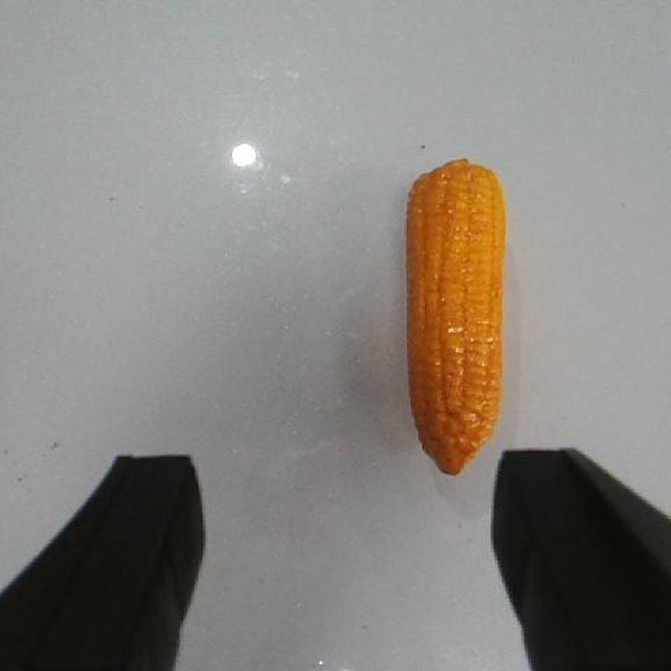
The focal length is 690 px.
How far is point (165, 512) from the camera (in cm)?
9.6
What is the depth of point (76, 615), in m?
0.077
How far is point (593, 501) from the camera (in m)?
0.096
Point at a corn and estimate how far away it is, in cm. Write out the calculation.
Pixel: (455, 208)
Edge pixels: (456, 161), (456, 473)
Size in pixels = 473 - 161 = 312 px
True size: about 13.4 cm
Distance from the camera = focal length * true size / size in pixels = 690 * 13.4 / 312 = 29.6 cm
